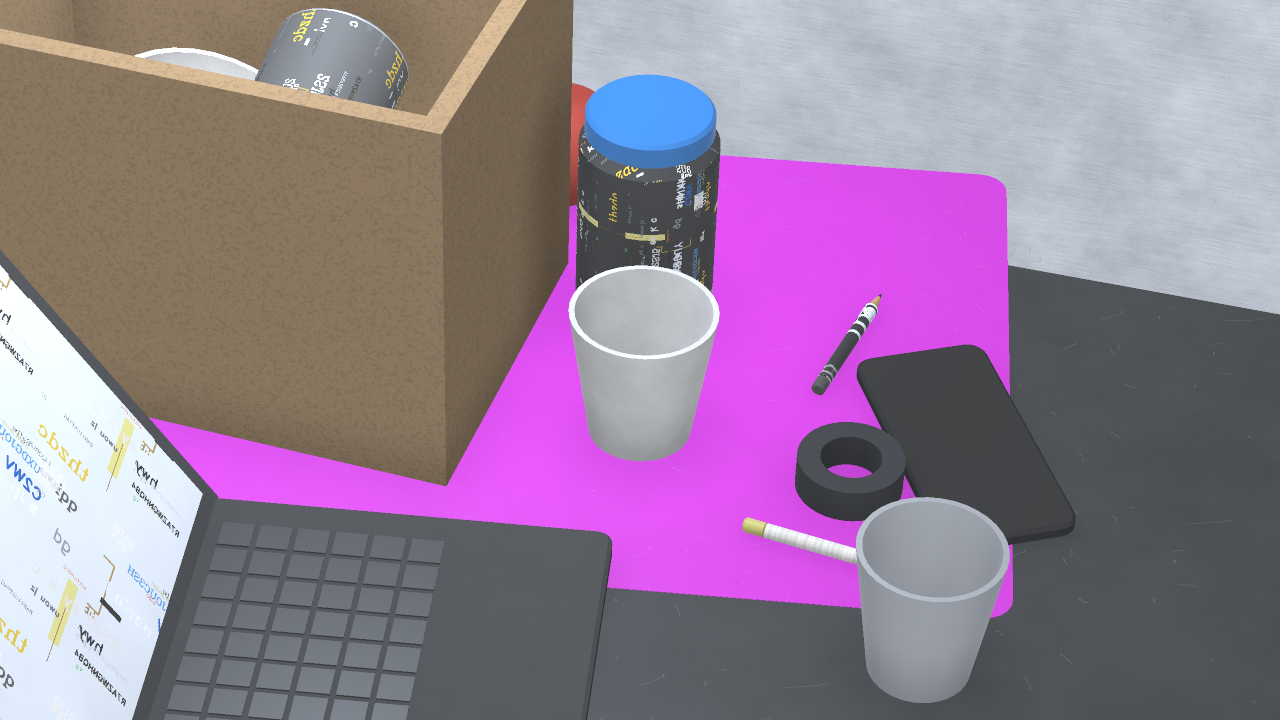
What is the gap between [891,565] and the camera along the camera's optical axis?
1.450 meters

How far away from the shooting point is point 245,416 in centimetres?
156.2

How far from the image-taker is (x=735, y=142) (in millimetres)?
2149

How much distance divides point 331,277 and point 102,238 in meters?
0.124

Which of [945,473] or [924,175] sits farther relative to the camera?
[924,175]

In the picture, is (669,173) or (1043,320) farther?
(1043,320)

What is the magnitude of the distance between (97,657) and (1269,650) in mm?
563

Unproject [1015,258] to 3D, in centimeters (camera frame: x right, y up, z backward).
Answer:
(26.7, 7.2, -214.8)

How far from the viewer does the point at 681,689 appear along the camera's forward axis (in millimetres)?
1443

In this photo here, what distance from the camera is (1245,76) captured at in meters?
2.008

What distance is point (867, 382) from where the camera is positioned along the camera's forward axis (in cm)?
161.2

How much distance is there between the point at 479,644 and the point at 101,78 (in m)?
0.327

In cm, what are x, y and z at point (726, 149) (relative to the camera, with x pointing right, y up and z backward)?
(6.2, 15.0, -215.5)

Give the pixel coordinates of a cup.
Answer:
(927, 563)

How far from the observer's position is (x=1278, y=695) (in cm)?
145.2

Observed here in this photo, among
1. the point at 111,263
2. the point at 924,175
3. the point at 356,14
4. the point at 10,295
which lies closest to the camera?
the point at 10,295

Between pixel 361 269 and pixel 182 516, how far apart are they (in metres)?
0.151

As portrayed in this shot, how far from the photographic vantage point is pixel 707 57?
211.1cm
